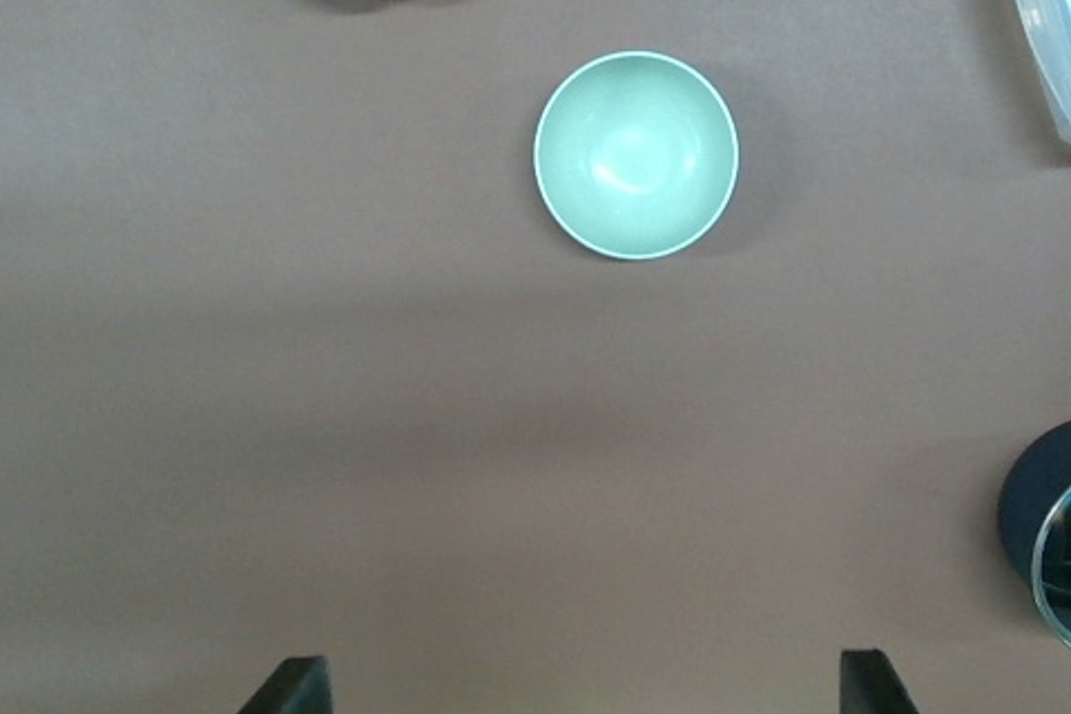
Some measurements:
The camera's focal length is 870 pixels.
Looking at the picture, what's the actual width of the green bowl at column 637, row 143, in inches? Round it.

6

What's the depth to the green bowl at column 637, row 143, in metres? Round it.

0.61

